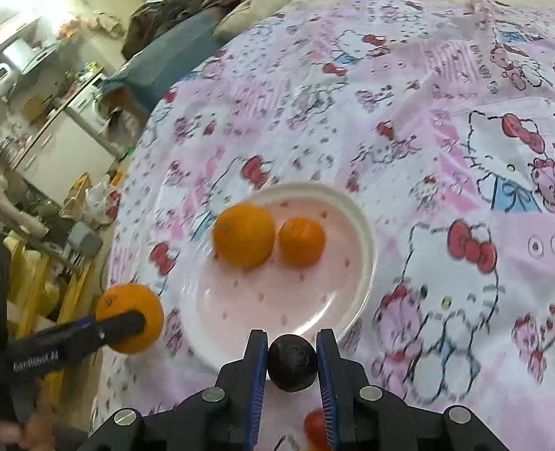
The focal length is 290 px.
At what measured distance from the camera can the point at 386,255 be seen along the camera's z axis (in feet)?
0.743

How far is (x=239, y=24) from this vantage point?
26.62 inches

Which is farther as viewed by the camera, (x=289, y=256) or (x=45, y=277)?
(x=45, y=277)

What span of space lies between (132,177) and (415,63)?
1.591 feet

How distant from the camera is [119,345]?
195mm

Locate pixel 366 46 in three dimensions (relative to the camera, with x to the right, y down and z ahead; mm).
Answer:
(150, -325, 437)

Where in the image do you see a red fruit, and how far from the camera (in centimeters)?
(316, 426), 16.2 centimeters

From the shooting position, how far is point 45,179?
5.889 feet

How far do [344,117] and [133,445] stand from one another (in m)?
0.367

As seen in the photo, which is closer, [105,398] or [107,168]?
[105,398]

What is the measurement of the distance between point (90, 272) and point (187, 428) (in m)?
1.549

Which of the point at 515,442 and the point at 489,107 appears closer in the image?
the point at 515,442

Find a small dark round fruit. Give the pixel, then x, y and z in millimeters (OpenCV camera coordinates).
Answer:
(292, 362), at (5, 51, 102)

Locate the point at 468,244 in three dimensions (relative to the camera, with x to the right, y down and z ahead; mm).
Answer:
(143, 10, 187)

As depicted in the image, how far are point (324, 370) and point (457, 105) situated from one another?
13.09 inches

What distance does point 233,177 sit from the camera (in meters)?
0.382

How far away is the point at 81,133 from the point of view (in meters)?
2.092

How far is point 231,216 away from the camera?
0.907ft

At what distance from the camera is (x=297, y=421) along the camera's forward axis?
0.610 feet
